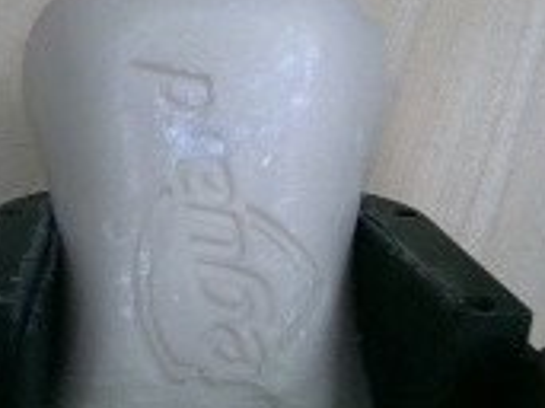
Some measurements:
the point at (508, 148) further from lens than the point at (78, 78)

yes

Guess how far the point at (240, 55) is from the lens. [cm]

about 7.7 cm

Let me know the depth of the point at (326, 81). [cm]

about 8.1 cm

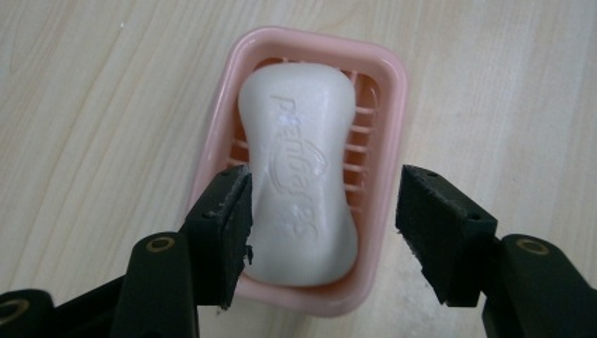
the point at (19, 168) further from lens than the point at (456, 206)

yes

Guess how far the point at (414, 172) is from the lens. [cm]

about 9.3 cm

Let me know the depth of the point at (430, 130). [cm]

about 16.6 cm

